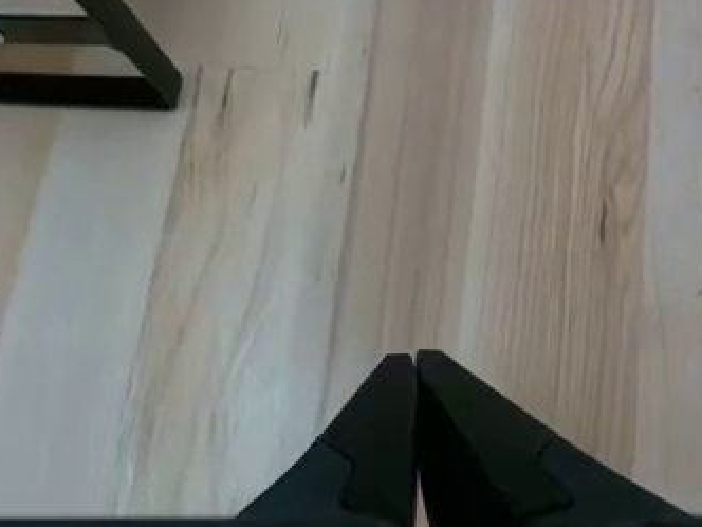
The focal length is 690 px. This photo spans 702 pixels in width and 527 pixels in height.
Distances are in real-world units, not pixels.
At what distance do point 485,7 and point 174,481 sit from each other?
161mm

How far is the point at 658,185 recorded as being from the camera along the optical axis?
180 mm

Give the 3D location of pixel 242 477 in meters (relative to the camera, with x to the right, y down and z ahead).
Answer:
(-0.028, 0.056, 0.178)

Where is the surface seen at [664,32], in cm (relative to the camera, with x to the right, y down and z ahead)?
(8.8, -6.5, 19.1)

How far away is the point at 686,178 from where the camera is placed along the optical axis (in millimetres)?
179

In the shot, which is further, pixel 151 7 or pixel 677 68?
pixel 151 7

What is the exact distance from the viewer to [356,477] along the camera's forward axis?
2.57 inches

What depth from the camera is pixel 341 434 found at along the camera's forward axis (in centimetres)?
7.5

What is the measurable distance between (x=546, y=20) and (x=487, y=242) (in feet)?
0.23

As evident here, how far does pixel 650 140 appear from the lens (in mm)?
184

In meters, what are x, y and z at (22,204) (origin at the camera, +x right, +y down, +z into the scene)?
(-0.103, -0.019, 0.212)

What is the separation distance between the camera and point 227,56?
0.702ft

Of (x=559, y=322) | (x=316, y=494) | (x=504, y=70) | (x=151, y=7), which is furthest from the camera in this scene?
(x=151, y=7)

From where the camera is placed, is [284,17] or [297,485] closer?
[297,485]

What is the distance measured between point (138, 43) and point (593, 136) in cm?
12.7

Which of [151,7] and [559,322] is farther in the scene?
[151,7]

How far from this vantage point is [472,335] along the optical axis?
178 mm

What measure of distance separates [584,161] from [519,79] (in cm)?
3.1

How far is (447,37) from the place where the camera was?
0.664 ft

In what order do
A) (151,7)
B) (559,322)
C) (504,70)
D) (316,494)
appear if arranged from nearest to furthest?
(316,494) → (559,322) → (504,70) → (151,7)

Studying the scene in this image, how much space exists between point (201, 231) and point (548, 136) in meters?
0.10

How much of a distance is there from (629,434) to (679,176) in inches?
2.70

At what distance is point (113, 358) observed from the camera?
0.634 ft
